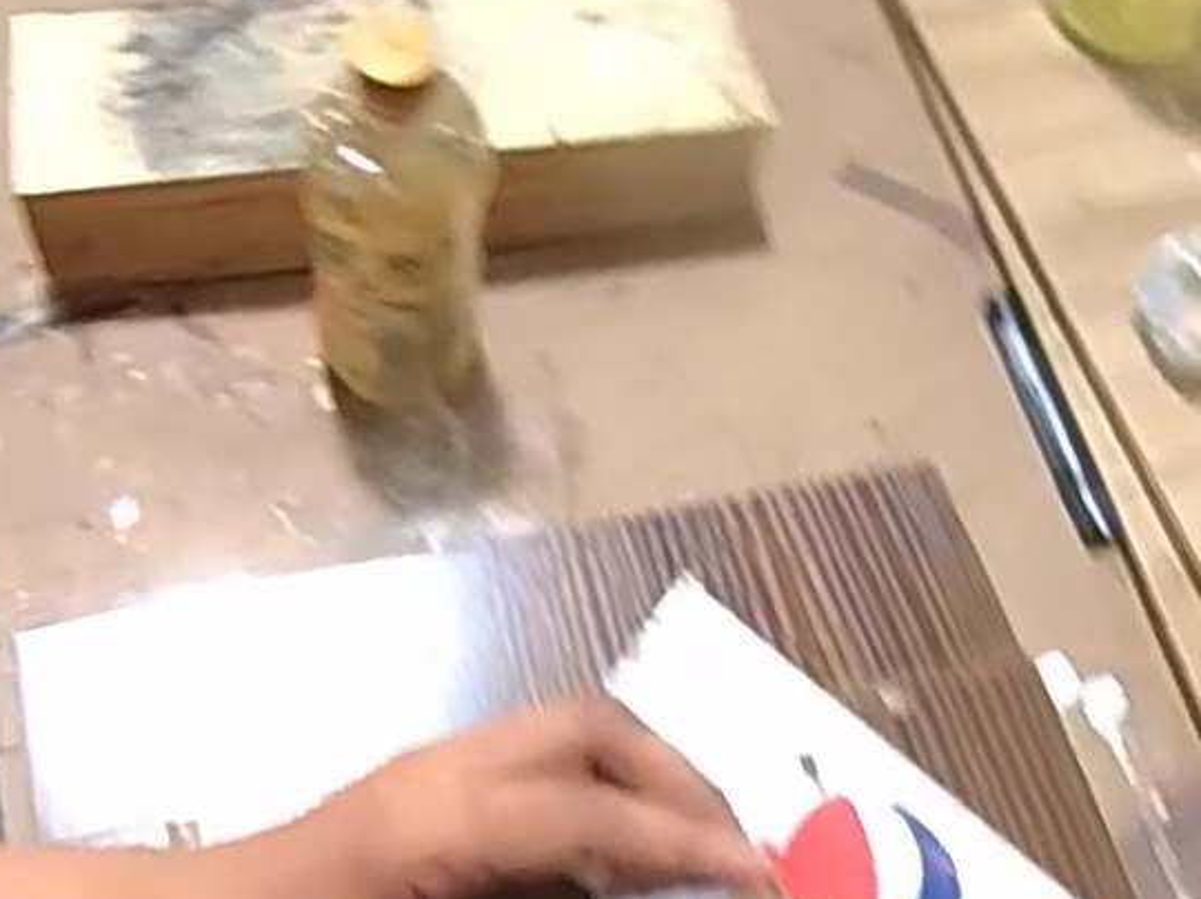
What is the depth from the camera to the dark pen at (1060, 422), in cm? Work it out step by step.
Opposite edges: (993, 294), (1108, 550)
True size across the line of sight: about 12.5 cm
Size in the image = sqrt((1108 - 993)^2 + (550 - 294)^2) = 281 px
Focal length: about 1470 px
Depth = focal length * true size / size in the image = 1470 * 12.5 / 281 = 65.4 cm
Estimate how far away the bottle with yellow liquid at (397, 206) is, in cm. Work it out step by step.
Opposite edges: (397, 0), (397, 419)
True size across the line of sight: about 17.3 cm
Size in the image = 419 - 0 = 419 px
Depth = focal length * true size / size in the image = 1470 * 17.3 / 419 = 60.7 cm
